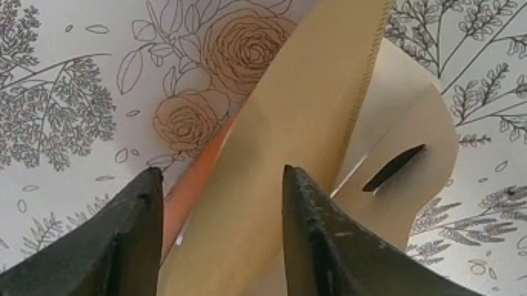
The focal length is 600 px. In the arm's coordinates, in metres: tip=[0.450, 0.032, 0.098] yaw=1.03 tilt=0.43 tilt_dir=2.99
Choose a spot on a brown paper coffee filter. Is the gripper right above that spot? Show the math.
Brown paper coffee filter: at (297, 120)
Where the gripper would land: (261, 53)
Error right in the picture: about 0.016 m
Error up in the picture: about -0.005 m
Picture right, in the arm's axes = (cos(yaw), sin(yaw)) = (cos(1.03), sin(1.03)) = (0.515, 0.857)
Picture up, in the arm's axes = (-sin(yaw), cos(yaw)) = (-0.857, 0.515)
Move = error right * picture right + error up * picture up = 0.016 * (0.515, 0.857) + (-0.005) * (-0.857, 0.515) = (0.013, 0.011) m
Target = tip + move = (0.450, 0.032) + (0.013, 0.011) = (0.463, 0.043) m
Distance to move = sqrt(0.013^2 + 0.011^2) = 0.017 m
Lined up (within 0.02 m)? 0.017 < 0.02, so yes
